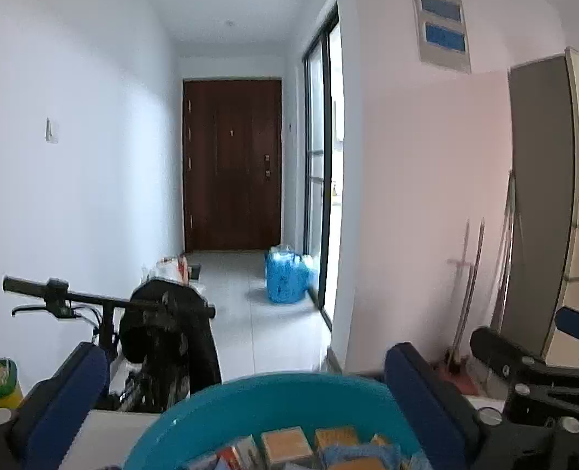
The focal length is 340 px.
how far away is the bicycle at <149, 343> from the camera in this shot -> 106.8 centimeters
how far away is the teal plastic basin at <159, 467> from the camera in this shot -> 25.4 centimeters
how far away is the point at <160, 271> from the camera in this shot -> 248.2 centimeters
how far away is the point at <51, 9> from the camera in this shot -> 79.6 centimeters
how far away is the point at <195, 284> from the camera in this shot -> 299.8 centimeters
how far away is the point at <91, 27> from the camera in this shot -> 117.0 centimeters
